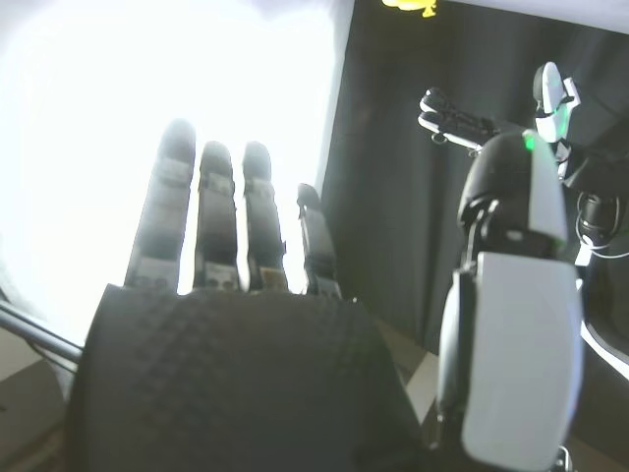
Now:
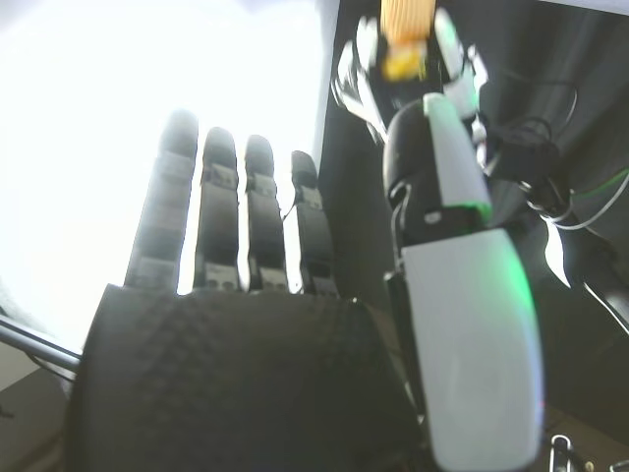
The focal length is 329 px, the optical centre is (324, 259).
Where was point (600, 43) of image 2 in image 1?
[605, 64]
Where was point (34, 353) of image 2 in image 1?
[34, 340]
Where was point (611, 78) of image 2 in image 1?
[616, 97]
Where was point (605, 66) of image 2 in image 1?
[610, 86]
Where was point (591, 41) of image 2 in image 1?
[597, 61]
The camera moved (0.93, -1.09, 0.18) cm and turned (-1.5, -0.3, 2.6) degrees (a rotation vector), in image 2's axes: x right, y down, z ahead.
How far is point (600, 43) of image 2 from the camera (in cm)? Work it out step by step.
In image 1: (605, 64)
Lens distortion: too large to triangulate
Estimated depth ≈ 65.8 cm
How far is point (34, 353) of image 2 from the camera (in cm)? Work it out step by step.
In image 1: (34, 340)
Lens distortion: too large to triangulate
Estimated depth ≈ 39.8 cm
